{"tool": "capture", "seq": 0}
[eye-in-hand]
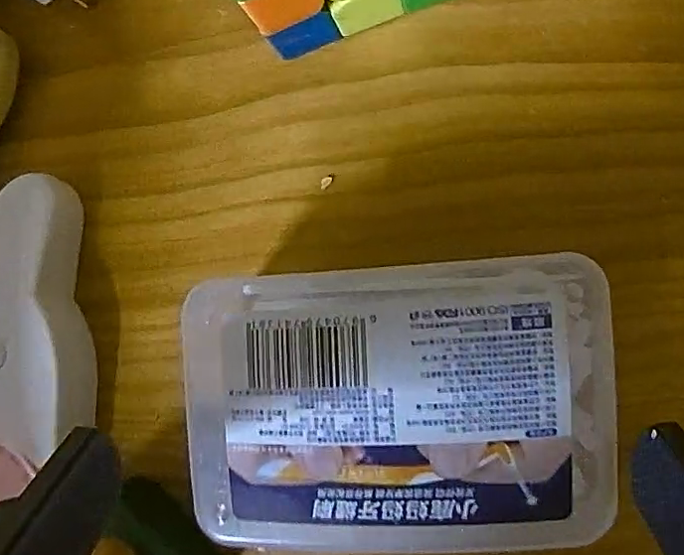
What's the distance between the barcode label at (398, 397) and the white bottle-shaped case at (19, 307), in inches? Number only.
4.5
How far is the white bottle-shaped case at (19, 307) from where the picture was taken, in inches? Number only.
6.4
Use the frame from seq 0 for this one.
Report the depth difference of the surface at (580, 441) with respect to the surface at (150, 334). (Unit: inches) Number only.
-2.5
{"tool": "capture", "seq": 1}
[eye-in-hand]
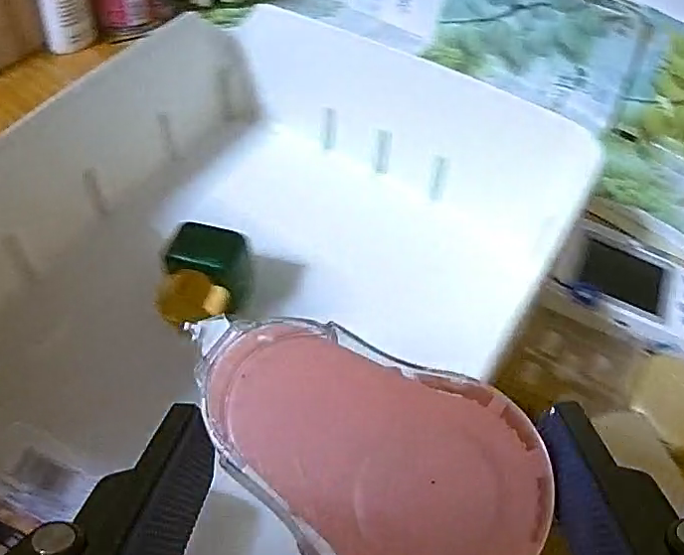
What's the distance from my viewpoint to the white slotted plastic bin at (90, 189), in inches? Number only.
13.1
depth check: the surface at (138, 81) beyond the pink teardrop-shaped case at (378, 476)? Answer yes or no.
Yes
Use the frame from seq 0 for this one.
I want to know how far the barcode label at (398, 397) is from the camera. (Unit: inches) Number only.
4.7
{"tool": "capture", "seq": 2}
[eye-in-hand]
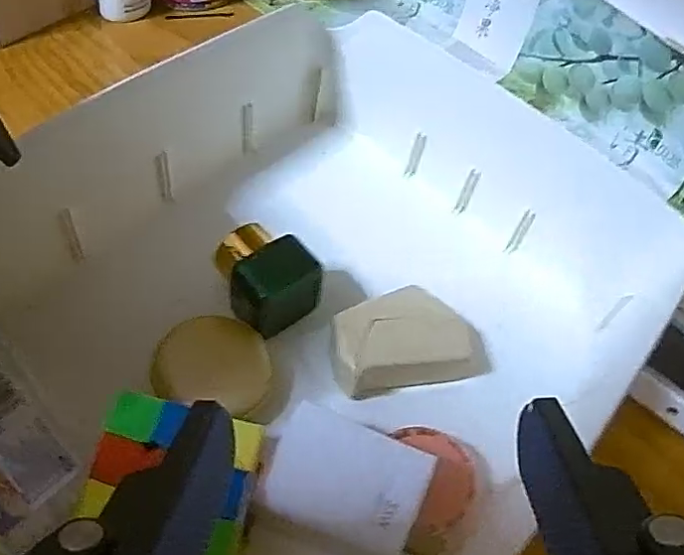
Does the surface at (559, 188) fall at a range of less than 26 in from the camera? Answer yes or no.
Yes
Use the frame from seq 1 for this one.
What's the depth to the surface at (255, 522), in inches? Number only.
9.7
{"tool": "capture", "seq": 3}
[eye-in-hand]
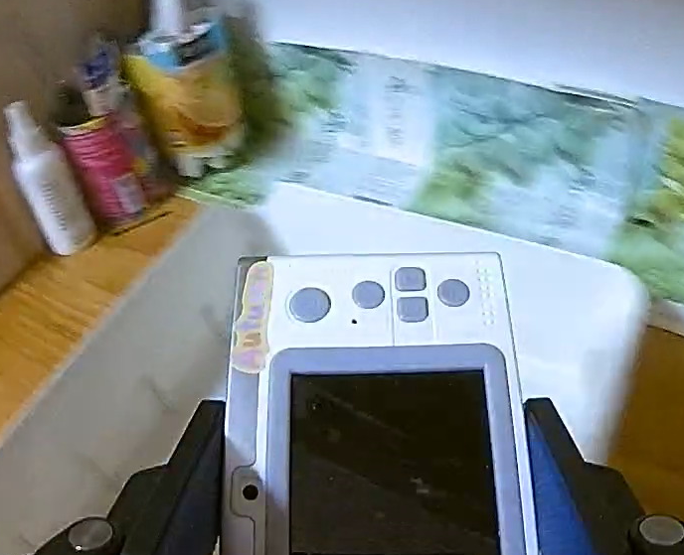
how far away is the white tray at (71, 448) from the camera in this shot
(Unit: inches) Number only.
11.9
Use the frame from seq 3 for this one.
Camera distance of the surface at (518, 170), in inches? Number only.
18.4
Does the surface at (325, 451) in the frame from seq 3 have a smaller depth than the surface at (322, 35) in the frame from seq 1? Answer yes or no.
Yes
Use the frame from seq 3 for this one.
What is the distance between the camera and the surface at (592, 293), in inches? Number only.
11.9
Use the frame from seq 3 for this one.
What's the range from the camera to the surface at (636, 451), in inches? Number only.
12.2
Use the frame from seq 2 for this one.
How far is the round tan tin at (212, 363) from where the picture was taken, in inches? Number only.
10.7
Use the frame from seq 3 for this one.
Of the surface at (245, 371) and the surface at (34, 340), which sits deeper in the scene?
surface at (34, 340)
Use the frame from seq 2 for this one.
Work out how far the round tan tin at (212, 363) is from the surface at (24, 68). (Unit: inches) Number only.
11.9
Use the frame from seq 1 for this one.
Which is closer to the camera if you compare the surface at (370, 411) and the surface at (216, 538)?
surface at (370, 411)
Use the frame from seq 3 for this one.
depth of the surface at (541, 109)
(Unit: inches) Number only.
16.4
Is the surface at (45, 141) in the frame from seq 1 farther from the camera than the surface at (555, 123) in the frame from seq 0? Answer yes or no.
Yes
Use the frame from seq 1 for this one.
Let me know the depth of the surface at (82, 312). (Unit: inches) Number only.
12.2
